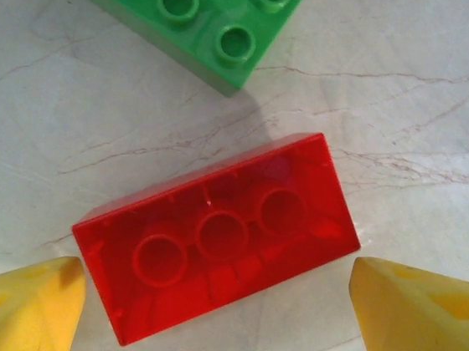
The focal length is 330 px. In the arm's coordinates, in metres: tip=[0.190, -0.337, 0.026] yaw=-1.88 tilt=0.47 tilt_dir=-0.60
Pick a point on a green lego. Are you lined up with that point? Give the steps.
Green lego: pixel (195, 7)
Going straight down, the gripper lands at: (218, 275)
Gap right in the picture ≈ -0.007 m
Gap up in the picture ≈ 0.068 m
Picture right, in the arm's axes = (cos(yaw), sin(yaw)) = (cos(-1.88), sin(-1.88)) = (-0.304, -0.953)
Picture up, in the arm's axes = (-sin(yaw), cos(yaw)) = (0.953, -0.304)
Move = gap right × picture right + gap up × picture up = -0.007 × (-0.304, -0.953) + 0.068 × (0.953, -0.304) = (0.067, -0.014) m
Goal = tip + move = (0.190, -0.337) + (0.067, -0.014) = (0.257, -0.351) m
Length of the move = √(0.067² + (-0.014)²) = 0.068 m
Lined up (within 0.02 m)? 0.068 ≥ 0.02, so no
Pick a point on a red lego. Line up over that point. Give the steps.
Red lego: pixel (216, 238)
Going straight down, the gripper lands at: (218, 275)
Gap right in the picture ≈ -0.002 m
Gap up in the picture ≈ 0.013 m
Picture right, in the arm's axes = (cos(yaw), sin(yaw)) = (cos(-1.88), sin(-1.88)) = (-0.304, -0.953)
Picture up, in the arm's axes = (-sin(yaw), cos(yaw)) = (0.953, -0.304)
Move = gap right × picture right + gap up × picture up = -0.002 × (-0.304, -0.953) + 0.013 × (0.953, -0.304) = (0.013, -0.002) m
Goal = tip + move = (0.190, -0.337) + (0.013, -0.002) = (0.203, -0.339) m
Length of the move = √(0.013² + (-0.002)²) = 0.013 m
Lined up before the move (within 0.02 m)? 0.013 < 0.02, so yes
